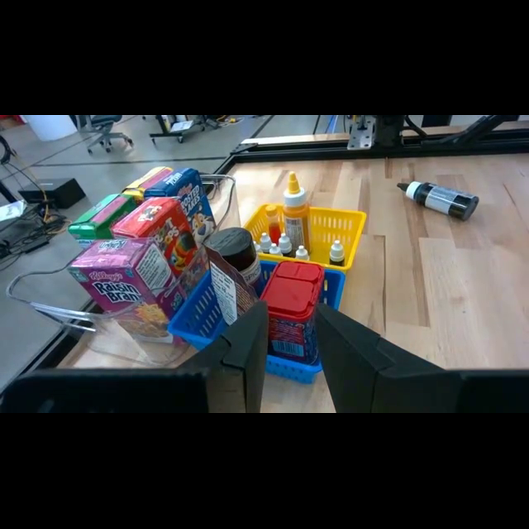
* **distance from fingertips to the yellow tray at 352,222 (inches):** 10.7
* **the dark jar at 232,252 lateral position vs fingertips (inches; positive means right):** -1.6
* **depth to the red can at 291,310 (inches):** 8.5
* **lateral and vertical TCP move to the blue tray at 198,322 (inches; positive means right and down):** (-3.4, 4.1)
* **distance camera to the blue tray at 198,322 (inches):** 11.6
